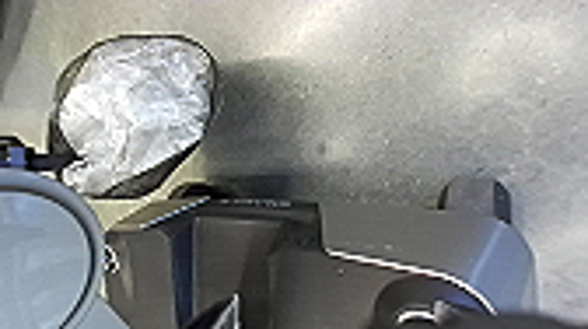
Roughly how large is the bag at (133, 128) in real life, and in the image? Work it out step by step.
Real size: about 23.7 cm
Endpoints: (133, 36), (133, 197)
Size in pixels = 197 - 36 = 161 px
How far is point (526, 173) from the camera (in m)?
0.431
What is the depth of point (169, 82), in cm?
43.1
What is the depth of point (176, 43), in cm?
43.7
